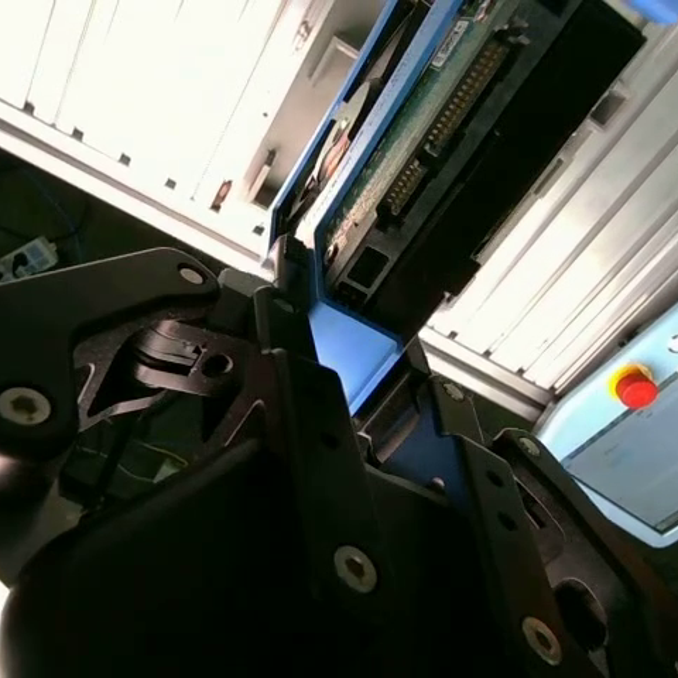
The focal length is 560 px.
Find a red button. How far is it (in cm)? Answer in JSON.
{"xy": [636, 389], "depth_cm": 46.5}
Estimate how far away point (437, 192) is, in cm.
11.9
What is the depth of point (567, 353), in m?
0.52
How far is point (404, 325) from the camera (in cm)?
13.2
